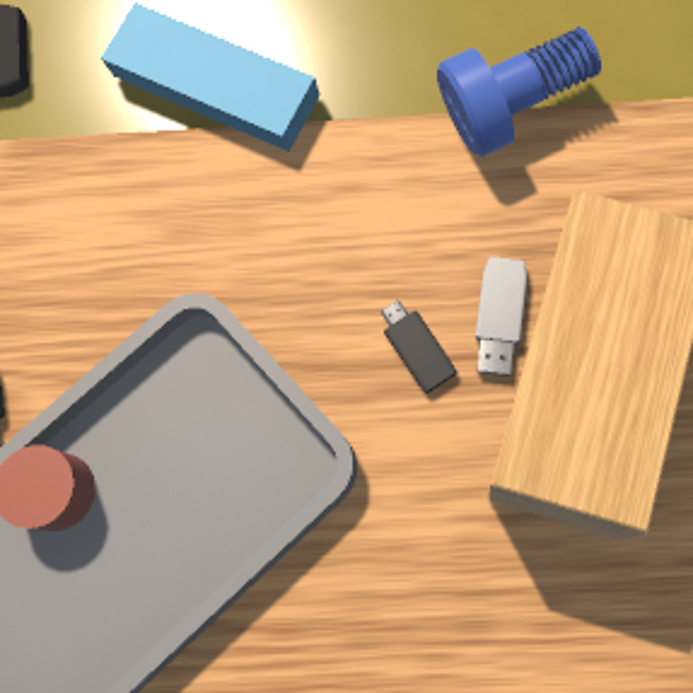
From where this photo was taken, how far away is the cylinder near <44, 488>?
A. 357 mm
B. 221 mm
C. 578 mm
A. 357 mm
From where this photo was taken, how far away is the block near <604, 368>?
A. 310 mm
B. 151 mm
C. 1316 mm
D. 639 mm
A. 310 mm
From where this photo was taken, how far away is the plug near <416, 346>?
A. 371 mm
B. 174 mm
A. 371 mm
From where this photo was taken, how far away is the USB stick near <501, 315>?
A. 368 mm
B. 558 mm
A. 368 mm
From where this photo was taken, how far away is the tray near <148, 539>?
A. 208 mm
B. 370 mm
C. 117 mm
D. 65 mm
B. 370 mm
